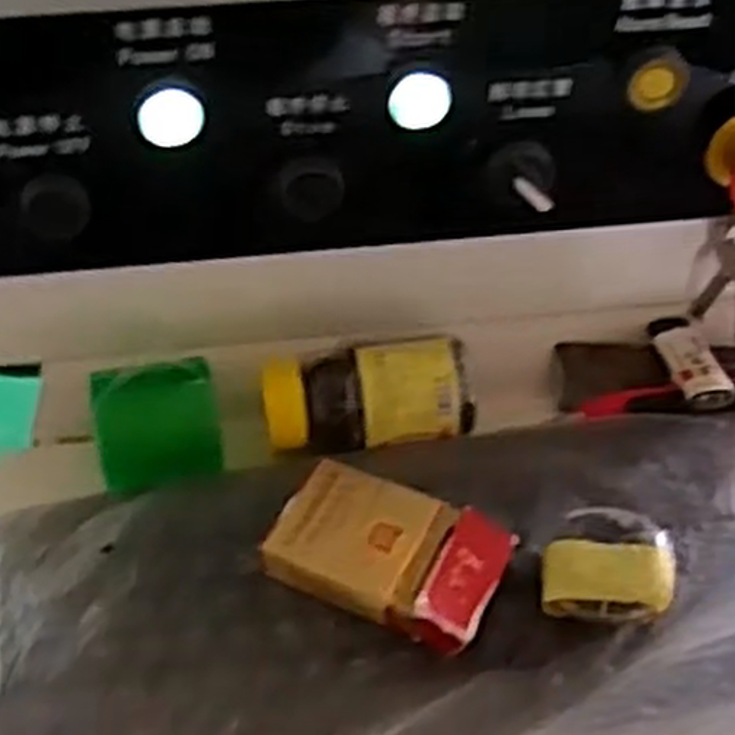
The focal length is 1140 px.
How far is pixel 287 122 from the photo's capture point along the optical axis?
0.52 meters

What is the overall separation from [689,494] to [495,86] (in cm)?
21.2

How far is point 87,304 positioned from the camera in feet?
1.96

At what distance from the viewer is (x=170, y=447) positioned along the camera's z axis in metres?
0.55

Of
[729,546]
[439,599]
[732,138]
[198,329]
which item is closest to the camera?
[439,599]

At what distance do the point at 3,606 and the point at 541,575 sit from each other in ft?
0.75

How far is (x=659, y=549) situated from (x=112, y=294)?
308 mm

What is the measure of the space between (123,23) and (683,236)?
313 mm

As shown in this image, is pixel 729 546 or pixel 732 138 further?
pixel 732 138

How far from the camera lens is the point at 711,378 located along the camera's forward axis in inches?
22.22

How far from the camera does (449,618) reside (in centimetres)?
45.4

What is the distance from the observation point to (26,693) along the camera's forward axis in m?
0.45

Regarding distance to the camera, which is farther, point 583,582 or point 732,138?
point 732,138

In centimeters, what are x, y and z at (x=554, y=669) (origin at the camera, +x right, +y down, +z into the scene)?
(7.8, 12.6, 47.1)

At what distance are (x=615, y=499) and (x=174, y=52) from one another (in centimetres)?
28.5

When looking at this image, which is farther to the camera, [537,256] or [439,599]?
[537,256]

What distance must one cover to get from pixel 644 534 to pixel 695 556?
36 millimetres

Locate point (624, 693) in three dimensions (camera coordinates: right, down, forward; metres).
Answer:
(0.098, 0.124, 0.431)

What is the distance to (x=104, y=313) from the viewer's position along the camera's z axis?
0.60 meters

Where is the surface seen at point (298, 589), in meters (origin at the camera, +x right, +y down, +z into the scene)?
(-0.029, 0.094, 0.480)

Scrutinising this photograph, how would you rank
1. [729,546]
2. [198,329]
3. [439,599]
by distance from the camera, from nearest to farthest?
[439,599] < [729,546] < [198,329]

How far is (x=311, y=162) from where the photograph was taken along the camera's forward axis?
53.2cm

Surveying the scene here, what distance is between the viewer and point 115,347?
0.60 metres
